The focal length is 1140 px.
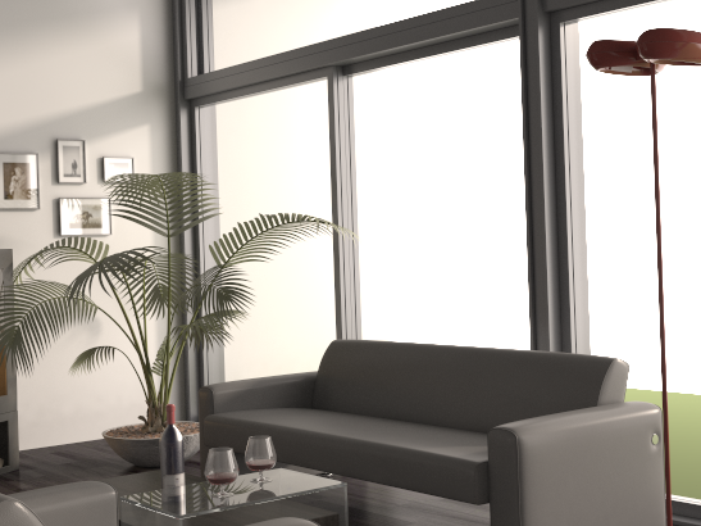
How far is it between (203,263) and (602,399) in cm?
384

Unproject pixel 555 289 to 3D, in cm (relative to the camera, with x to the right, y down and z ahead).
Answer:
(93, 12, 520)

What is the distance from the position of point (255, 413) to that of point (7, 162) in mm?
2684

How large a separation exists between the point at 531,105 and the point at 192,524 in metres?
2.50

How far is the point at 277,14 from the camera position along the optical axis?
8.26 metres

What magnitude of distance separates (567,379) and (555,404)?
0.11 meters

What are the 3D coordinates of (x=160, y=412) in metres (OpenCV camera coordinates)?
(-1.07, 0.84, 6.38)

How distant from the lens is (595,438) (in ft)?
13.6

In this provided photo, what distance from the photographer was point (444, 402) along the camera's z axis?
16.5 feet

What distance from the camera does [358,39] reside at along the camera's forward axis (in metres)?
6.20

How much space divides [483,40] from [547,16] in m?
0.50

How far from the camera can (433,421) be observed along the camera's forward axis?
506 cm

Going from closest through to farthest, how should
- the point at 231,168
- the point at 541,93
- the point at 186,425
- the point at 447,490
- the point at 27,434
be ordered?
1. the point at 447,490
2. the point at 541,93
3. the point at 186,425
4. the point at 27,434
5. the point at 231,168

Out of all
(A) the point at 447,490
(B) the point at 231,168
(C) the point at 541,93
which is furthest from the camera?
(B) the point at 231,168

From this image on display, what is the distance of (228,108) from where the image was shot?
798 centimetres

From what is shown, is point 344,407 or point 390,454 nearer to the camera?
point 390,454

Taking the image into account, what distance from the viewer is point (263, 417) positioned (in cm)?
516

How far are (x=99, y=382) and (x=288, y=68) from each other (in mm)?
2388

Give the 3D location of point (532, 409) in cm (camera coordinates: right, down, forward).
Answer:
(74, 59, 463)

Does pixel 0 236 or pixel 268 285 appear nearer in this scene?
pixel 0 236

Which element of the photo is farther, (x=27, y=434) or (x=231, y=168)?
(x=231, y=168)

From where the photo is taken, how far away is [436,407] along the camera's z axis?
505cm

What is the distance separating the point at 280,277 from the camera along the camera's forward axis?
8.25 metres
